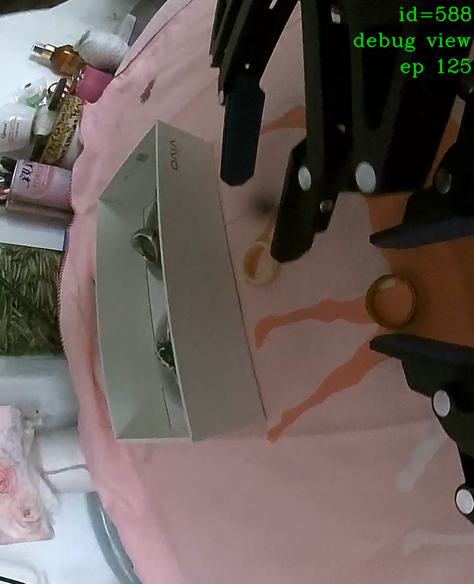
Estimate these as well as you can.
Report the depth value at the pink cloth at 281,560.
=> Depth: 145 millimetres.
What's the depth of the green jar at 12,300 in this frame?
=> Roughly 273 millimetres from the viewpoint.
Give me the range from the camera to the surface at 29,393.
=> 331 millimetres, roughly.
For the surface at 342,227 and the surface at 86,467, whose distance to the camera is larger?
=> I'd go with the surface at 86,467.
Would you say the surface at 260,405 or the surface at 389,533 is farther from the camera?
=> The surface at 260,405 is deeper.
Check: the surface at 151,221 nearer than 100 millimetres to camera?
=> No
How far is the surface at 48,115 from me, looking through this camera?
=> Looks like 347 millimetres.
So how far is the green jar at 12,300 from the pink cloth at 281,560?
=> My estimate is 312 millimetres.
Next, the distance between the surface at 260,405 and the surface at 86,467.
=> Estimated: 225 millimetres.
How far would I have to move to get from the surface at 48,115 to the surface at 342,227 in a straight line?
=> 427 millimetres
